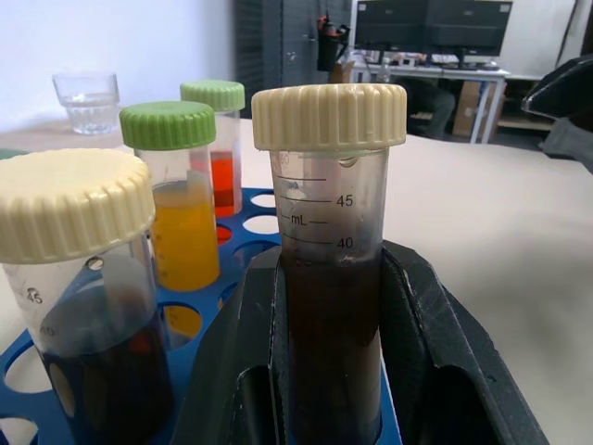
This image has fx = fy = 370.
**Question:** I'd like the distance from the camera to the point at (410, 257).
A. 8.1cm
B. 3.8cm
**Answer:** A.

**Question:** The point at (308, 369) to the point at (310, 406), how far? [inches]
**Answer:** 0.4in

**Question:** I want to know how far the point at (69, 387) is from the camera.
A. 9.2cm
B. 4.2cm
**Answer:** A.

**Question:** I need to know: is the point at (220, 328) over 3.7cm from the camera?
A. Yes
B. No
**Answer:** A.

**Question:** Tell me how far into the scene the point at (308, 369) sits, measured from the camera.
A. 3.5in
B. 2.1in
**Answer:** A.

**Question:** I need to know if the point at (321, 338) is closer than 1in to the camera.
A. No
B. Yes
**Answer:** A.

